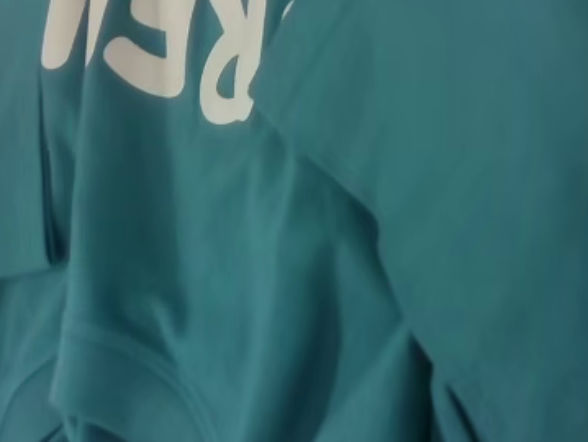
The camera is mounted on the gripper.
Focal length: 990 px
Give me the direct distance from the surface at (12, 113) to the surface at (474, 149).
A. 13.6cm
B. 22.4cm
B
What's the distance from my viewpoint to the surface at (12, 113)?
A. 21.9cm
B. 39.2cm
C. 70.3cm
B
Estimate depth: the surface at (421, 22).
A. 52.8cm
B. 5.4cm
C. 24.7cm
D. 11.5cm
C
